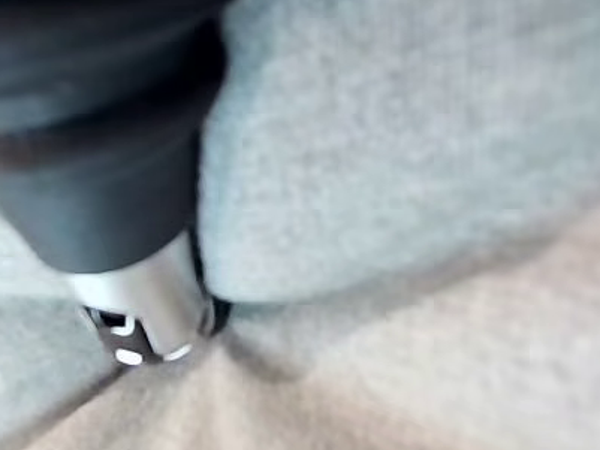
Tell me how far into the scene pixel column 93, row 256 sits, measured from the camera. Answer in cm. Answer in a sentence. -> The range from the camera to pixel column 93, row 256 is 7.1 centimeters.
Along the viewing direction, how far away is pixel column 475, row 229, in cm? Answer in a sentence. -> Pixel column 475, row 229 has a depth from the camera of 7.2 centimeters.
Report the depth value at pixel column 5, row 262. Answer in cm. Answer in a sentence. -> Pixel column 5, row 262 appears at a camera distance of 8.0 centimeters.
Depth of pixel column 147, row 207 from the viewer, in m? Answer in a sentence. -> The estimated depth of pixel column 147, row 207 from the camera is 0.070 meters.
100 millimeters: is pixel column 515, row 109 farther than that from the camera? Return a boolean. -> False
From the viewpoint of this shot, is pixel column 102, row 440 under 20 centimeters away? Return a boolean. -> True
